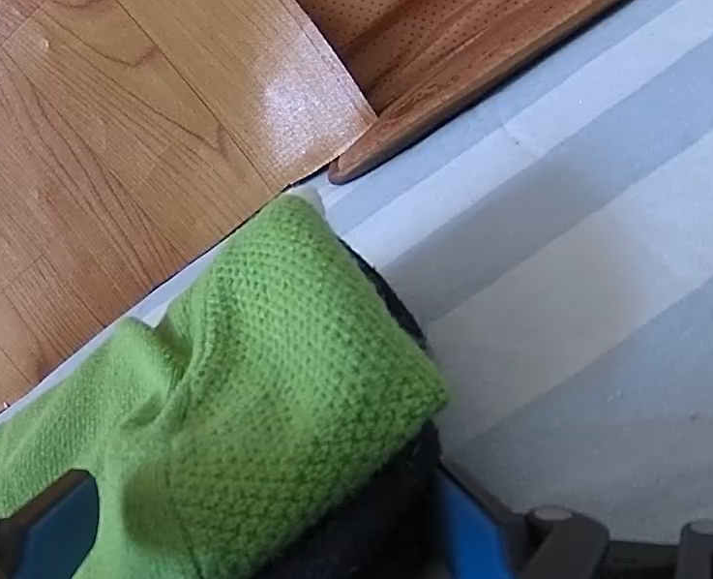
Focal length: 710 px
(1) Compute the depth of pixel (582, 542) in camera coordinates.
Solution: 8.4 cm
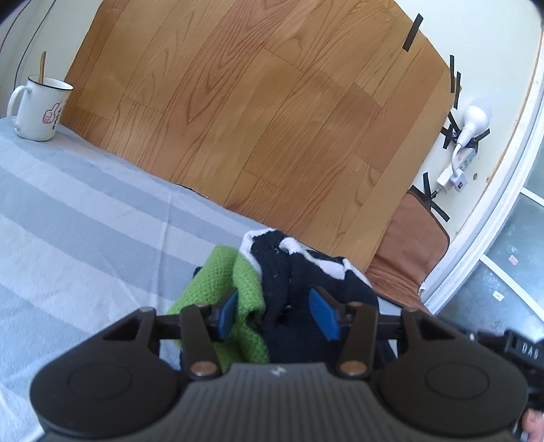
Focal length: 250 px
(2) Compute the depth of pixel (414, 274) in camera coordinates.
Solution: 66.5 cm
